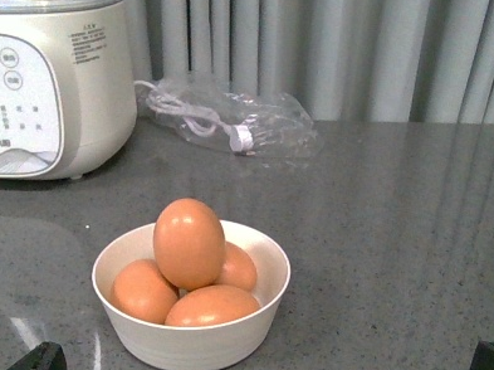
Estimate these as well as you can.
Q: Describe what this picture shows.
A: A white bowl of brown eggs sits on a dark speckled surface, with a cream-coloured kitchen appliance, a clear plastic bag and a pale curtain behind it.
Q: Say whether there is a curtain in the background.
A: Yes, there is.
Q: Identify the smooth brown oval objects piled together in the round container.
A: They are eggs.
Q: How far is the white bowl near (192, 349) in front of your fingers, counting only the gripper's forward direction?
A: approx. 13.1 centimetres
Q: left or right of the gripper, the egg near (189, 242)?
A: left
Q: Checking alignment with the white bowl near (192, 349): does the arm go left or right?
A: left
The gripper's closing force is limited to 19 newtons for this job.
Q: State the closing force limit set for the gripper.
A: 19 newtons
